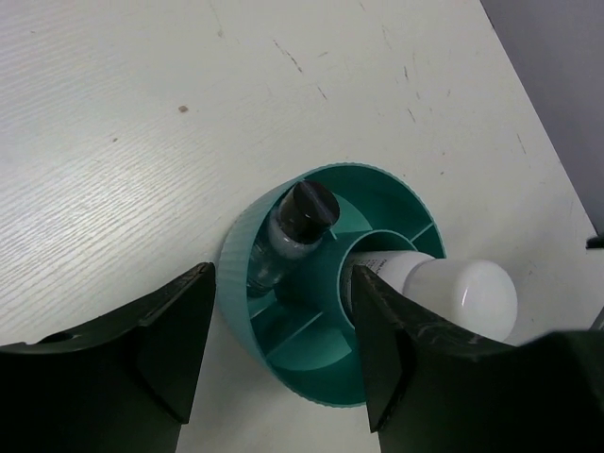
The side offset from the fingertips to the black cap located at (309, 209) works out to 0.5in right.
